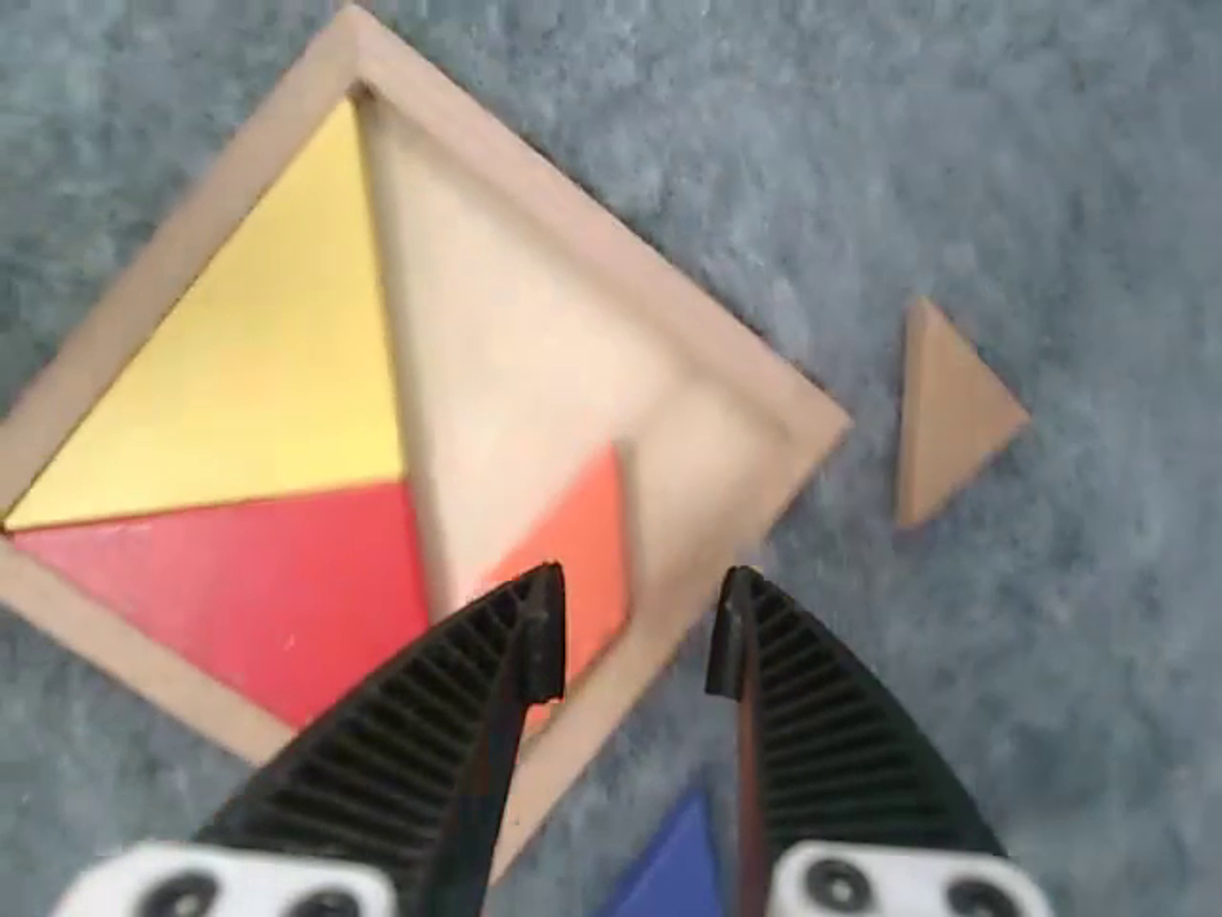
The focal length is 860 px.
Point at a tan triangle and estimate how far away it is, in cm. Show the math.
Location: (949, 409)
Endpoints: (902, 411), (1028, 418)
Span in pixels = √((1028 − 902)² + (418 − 411)²) = 126 px
Actual span ≈ 2.5 cm
Depth = focal length × actual span / span in pixels = 860 × 2.5 / 126 = 17.1 cm
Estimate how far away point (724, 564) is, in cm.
17.2
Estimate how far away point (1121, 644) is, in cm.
19.5
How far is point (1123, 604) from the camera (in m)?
0.195
